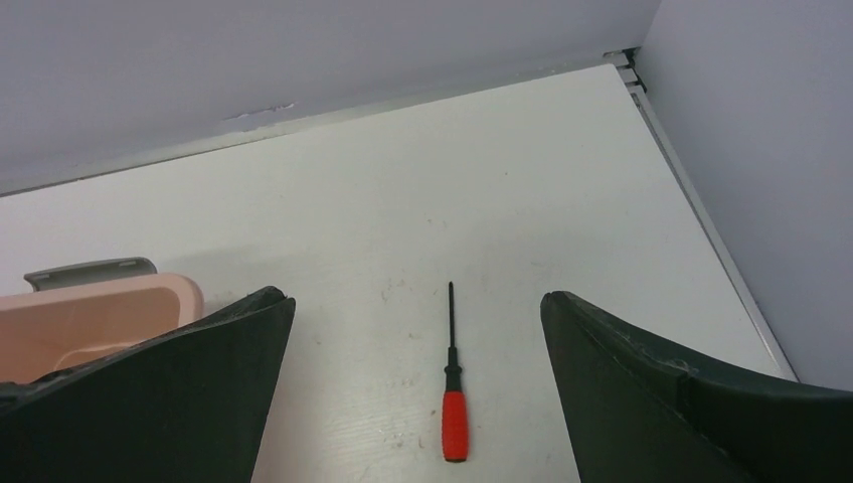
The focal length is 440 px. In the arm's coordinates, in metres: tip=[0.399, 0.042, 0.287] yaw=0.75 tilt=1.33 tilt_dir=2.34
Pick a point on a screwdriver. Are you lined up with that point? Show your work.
Screwdriver: pixel (454, 415)
Where the gripper would land if lowered straight down: (449, 393)
Gap right in the picture: about 0.004 m
Gap up in the picture: about -0.019 m
Picture right, in the arm's axes = (cos(yaw), sin(yaw)) = (cos(0.75), sin(0.75)) = (0.732, 0.682)
Picture up, in the arm's axes = (-sin(yaw), cos(yaw)) = (-0.682, 0.732)
Move = gap right * picture right + gap up * picture up = 0.004 * (0.732, 0.682) + (-0.019) * (-0.682, 0.732) = (0.016, -0.011) m
New position = tip + move = (0.399, 0.042) + (0.016, -0.011) = (0.415, 0.031) m
Length of the move = sqrt(0.016^2 + (-0.011)^2) = 0.019 m
Lined up (within 0.02 m)? 0.019 < 0.02, so yes
